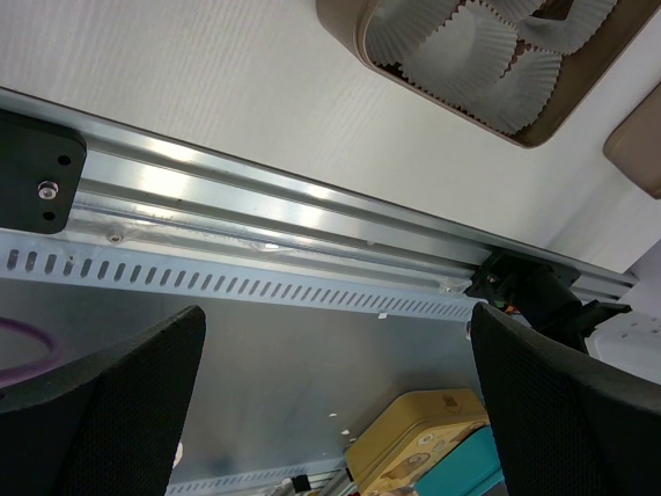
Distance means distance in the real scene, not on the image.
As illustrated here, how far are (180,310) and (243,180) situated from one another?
0.410 feet

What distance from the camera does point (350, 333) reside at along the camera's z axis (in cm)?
49.6

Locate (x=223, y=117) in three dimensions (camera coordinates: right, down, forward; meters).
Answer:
(-0.066, -0.081, 0.280)

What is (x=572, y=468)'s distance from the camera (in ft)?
0.260

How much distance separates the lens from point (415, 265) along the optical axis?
0.460 m

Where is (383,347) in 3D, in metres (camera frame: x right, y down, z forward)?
(0.065, 0.120, 0.548)

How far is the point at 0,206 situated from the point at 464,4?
29.0 centimetres

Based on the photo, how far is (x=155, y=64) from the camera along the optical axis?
9.62 inches

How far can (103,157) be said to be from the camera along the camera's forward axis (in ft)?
0.874

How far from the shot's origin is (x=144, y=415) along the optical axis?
0.345 feet

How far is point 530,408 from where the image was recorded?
0.318 feet

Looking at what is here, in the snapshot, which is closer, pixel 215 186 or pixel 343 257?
pixel 215 186

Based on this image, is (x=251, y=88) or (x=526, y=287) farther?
(x=526, y=287)

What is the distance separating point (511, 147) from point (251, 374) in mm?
340

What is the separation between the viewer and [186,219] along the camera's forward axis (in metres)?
0.318

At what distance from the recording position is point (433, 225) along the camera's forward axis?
0.430 meters

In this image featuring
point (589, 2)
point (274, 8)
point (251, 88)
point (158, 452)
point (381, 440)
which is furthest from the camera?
point (381, 440)

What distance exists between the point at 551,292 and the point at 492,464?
1.075 ft

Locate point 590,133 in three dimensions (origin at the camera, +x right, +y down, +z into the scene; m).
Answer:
(0.252, -0.111, 0.429)

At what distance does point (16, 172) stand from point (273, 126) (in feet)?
0.489

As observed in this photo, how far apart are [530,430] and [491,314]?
0.034 m

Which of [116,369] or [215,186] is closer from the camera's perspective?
[116,369]

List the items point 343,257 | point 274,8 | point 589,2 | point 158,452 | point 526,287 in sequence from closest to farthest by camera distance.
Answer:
point 158,452 < point 274,8 < point 589,2 < point 343,257 < point 526,287
